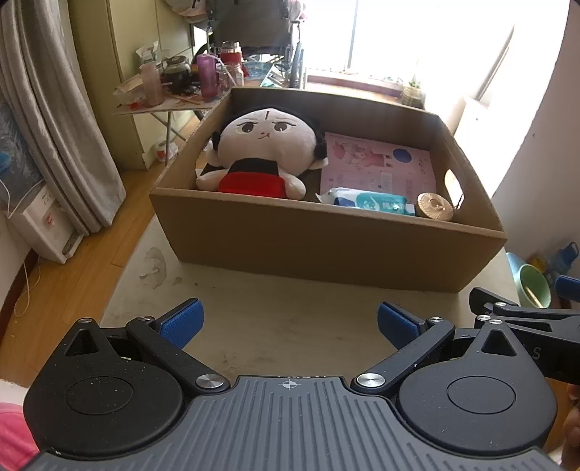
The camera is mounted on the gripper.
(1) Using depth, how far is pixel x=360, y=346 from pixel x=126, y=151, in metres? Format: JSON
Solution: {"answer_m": 1.291}
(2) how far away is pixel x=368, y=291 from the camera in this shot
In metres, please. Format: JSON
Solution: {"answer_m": 0.315}
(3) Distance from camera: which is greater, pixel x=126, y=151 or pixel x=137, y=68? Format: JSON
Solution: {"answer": "pixel x=126, y=151"}
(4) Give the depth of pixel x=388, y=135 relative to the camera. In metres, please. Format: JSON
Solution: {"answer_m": 0.417}
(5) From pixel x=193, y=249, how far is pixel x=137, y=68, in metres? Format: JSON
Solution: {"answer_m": 1.052}
